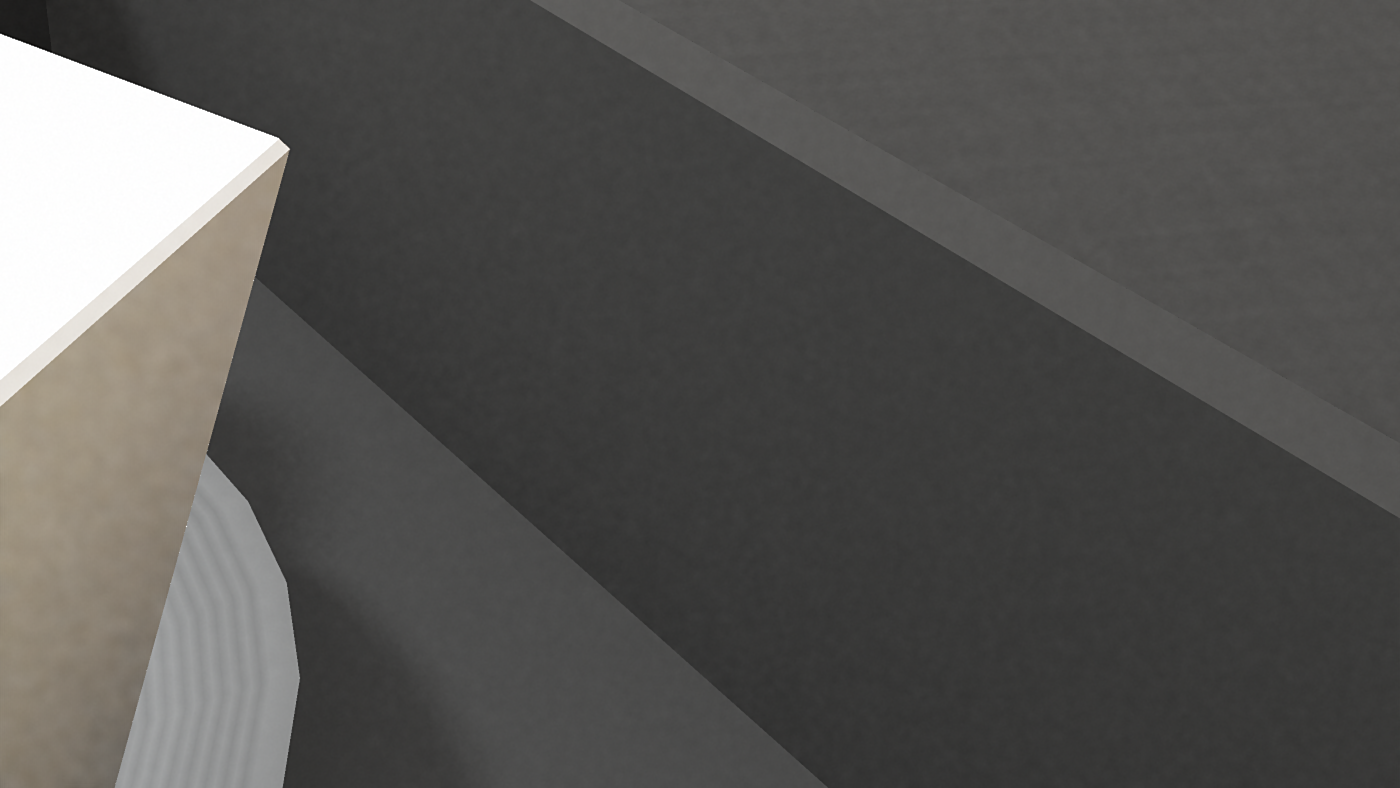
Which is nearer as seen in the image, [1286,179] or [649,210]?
[649,210]

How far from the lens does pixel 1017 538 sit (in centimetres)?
22.8

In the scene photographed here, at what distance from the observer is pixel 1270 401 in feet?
0.662

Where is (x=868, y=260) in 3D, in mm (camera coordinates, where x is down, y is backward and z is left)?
(-13, -236, -16)

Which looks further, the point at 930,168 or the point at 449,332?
the point at 930,168

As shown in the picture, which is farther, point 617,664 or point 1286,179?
point 1286,179

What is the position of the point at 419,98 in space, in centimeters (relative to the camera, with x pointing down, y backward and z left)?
(-3.7, -30.9, 3.6)

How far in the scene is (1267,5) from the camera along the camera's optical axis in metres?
0.491

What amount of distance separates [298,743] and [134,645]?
0.086 meters

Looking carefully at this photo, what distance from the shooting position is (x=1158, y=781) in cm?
22.0

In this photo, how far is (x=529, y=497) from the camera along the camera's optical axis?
0.314 metres

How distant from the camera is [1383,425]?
347 millimetres

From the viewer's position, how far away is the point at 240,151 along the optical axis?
0.176m

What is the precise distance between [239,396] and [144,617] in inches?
6.03

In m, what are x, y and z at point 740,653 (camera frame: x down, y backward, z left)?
(0.030, -0.279, -0.005)

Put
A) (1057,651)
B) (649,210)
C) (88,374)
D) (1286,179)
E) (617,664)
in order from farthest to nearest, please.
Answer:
1. (1286,179)
2. (617,664)
3. (649,210)
4. (1057,651)
5. (88,374)

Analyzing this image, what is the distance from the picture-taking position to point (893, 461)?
0.242m

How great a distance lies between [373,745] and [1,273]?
0.137 meters

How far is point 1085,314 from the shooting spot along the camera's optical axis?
0.214m

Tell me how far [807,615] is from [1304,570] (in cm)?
7.7

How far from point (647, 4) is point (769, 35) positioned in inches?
1.12

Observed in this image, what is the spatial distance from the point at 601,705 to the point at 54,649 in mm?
122

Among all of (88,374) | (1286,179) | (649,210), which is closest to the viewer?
(88,374)
